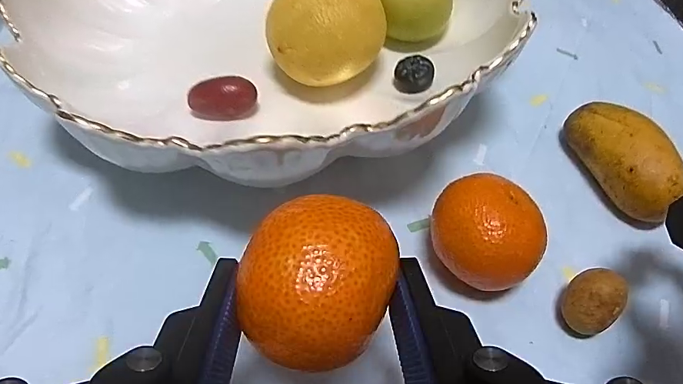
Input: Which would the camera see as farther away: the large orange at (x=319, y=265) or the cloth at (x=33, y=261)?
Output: The cloth
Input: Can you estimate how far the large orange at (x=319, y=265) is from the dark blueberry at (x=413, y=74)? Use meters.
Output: 0.154 meters
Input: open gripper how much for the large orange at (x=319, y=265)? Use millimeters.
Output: 34 millimeters
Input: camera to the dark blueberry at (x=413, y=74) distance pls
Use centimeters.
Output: 23.0 centimeters
